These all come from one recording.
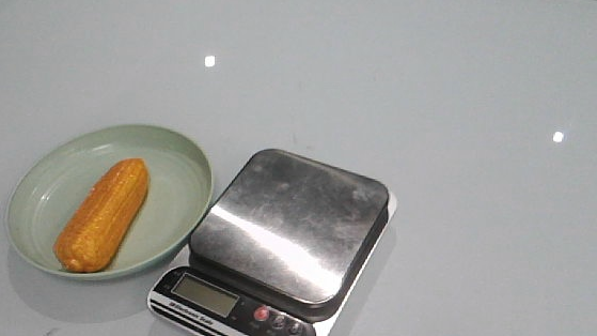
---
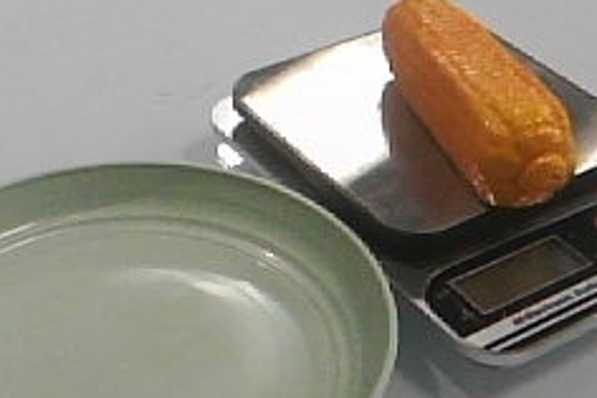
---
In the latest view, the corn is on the right.
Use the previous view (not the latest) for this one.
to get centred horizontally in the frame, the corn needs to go right.
